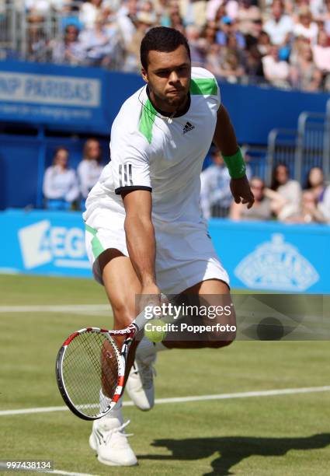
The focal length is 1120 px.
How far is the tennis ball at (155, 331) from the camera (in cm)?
540.6
